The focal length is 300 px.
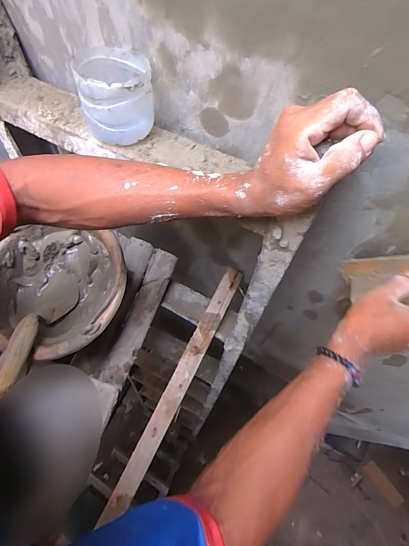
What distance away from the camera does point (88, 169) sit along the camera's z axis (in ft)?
0.969

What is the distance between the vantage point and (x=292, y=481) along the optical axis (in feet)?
0.995

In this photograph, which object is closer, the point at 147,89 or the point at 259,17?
the point at 259,17

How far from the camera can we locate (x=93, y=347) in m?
0.660

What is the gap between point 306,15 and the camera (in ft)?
0.778

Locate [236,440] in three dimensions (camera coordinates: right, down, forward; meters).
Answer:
(0.034, 0.180, 0.344)

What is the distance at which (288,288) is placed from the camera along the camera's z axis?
0.680 metres

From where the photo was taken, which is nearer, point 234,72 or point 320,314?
point 234,72

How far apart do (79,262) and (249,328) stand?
0.354 m

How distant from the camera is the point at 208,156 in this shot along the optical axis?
0.386 m

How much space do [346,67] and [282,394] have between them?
13.09 inches

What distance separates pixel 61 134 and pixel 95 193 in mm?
183

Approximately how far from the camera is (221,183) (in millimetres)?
282

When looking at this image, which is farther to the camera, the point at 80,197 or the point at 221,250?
the point at 221,250

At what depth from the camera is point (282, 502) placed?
294mm

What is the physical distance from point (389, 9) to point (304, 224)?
0.583 ft

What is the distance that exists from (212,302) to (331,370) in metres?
0.366

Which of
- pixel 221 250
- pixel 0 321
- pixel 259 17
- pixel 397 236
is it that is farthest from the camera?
pixel 221 250

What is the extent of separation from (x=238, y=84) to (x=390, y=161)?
0.178 meters

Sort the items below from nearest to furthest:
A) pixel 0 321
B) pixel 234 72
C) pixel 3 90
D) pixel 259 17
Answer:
pixel 259 17 → pixel 234 72 → pixel 3 90 → pixel 0 321

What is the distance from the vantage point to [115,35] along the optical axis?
0.344 metres

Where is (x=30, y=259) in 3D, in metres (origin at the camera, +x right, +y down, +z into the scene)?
(-0.334, -0.028, 0.574)

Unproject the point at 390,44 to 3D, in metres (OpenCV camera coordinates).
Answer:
(0.144, -0.177, 0.230)
